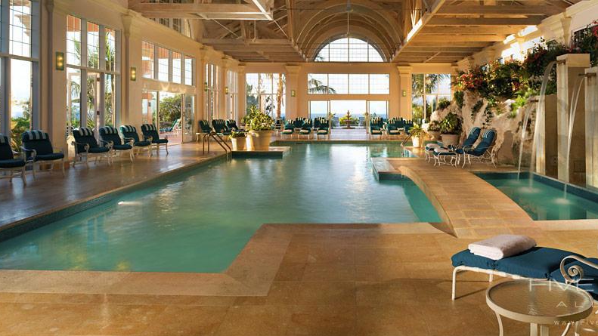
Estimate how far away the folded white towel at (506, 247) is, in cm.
310.0
